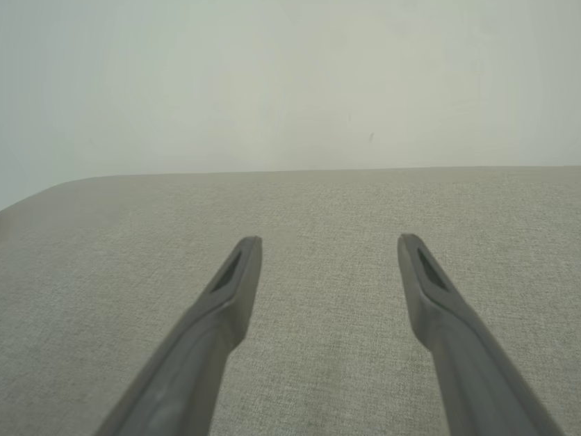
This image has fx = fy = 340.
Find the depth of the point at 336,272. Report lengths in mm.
253 mm
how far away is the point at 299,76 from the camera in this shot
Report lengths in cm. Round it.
57 cm
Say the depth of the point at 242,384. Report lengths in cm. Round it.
20 cm
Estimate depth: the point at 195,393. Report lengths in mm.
68 mm
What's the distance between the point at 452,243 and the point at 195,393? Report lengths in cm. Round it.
24 cm
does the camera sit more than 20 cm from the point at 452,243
yes
